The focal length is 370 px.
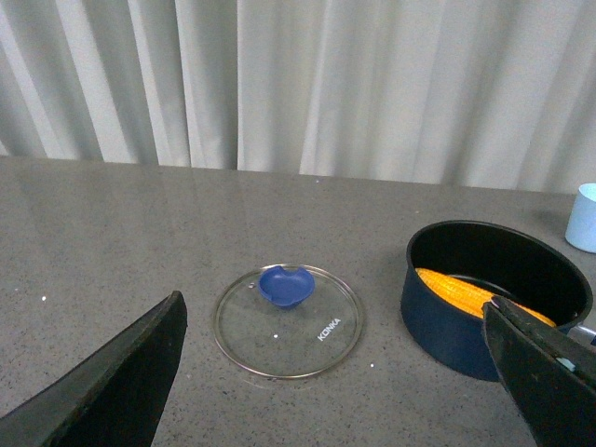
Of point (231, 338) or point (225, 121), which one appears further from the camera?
point (225, 121)

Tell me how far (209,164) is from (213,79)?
0.541 ft

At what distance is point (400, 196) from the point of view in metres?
0.677

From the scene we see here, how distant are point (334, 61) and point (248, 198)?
0.276 m

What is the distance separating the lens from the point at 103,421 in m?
0.066

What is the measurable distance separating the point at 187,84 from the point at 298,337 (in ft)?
1.615

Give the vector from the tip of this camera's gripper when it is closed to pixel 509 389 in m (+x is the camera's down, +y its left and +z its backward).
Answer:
(0.018, -0.043, 0.012)

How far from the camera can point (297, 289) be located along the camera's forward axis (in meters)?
0.403

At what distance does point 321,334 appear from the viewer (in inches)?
15.72

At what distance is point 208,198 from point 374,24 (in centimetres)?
40.3

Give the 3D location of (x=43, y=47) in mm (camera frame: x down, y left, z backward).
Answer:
(-344, 479, -694)

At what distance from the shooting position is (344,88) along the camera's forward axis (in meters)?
0.654

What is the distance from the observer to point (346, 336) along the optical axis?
1.306 ft

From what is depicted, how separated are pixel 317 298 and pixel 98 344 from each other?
0.800 ft

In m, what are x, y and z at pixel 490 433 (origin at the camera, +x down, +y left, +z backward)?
(0.173, -0.164, -0.312)

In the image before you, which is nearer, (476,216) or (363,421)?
(363,421)

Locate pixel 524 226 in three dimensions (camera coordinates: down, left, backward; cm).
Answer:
(-0.4, -36.3, -58.9)

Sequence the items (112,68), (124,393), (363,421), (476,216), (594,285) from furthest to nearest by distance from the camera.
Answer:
1. (112,68)
2. (476,216)
3. (594,285)
4. (363,421)
5. (124,393)

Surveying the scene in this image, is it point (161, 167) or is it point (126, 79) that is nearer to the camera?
point (126, 79)

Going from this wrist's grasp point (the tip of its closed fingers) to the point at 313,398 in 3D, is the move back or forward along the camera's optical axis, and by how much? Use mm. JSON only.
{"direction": "forward", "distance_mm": 236}

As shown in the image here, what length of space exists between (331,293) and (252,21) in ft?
1.474

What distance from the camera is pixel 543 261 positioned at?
1.319 ft

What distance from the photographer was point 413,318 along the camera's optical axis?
0.385 metres

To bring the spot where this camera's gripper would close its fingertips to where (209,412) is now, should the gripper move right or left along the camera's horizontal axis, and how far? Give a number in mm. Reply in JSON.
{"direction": "left", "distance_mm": 86}

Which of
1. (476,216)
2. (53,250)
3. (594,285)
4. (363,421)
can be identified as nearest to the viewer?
(363,421)

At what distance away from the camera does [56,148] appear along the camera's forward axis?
79.2 cm

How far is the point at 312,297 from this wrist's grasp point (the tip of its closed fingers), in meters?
0.351
